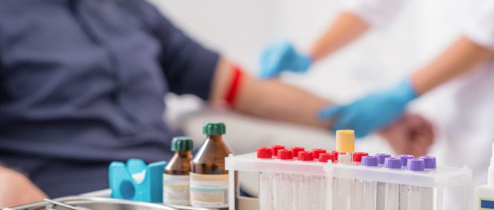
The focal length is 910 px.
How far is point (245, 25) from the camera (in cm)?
245.4
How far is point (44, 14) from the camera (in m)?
1.587
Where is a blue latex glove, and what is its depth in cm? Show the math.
Position in the image: (371, 110)
Edge pixels: (322, 118), (417, 94)
Apparent size = sqrt((417 - 322)^2 + (118 - 94)^2) = 98 px
Actual size ≈ 19.5 cm
Distance from the camera = focal length * actual size / apparent size = 910 * 19.5 / 98 = 181.1 cm
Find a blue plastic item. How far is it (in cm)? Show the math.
Position in the image: (137, 180)
Edge pixels: (109, 177), (162, 183)
Apparent size = sqrt((162 - 109)^2 + (183 - 177)^2) = 53 px
Actual size ≈ 7.3 cm
Distance from the camera = focal length * actual size / apparent size = 910 * 7.3 / 53 = 125.3 cm
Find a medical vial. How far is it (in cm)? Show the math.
Position in the image: (178, 173)
Edge pixels: (174, 204), (183, 137)
Apparent size = sqrt((183 - 174)^2 + (204 - 137)^2) = 68 px
Actual size ≈ 9.2 cm
Distance from the camera = focal length * actual size / apparent size = 910 * 9.2 / 68 = 123.1 cm
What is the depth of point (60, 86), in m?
1.552
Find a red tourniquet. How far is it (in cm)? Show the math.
Position in the image: (233, 87)
Edge pixels: (229, 106), (238, 67)
Apparent size = sqrt((238 - 229)^2 + (106 - 67)^2) = 40 px
Actual size ≈ 8.0 cm
Distance from the camera = focal length * actual size / apparent size = 910 * 8.0 / 40 = 182.0 cm
